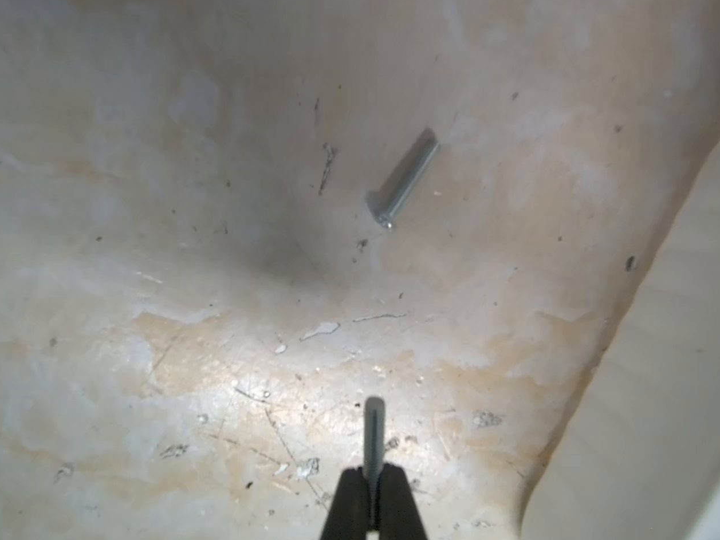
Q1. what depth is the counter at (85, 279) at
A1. 13.4 cm

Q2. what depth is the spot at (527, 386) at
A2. 16.1 cm

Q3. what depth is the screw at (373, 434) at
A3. 8.6 cm

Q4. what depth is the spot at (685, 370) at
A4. 11.6 cm

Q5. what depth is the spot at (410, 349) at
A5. 15.1 cm

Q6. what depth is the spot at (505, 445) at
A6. 16.5 cm

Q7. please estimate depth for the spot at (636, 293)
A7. 15.7 cm

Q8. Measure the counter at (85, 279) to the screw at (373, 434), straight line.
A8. 11.0 cm

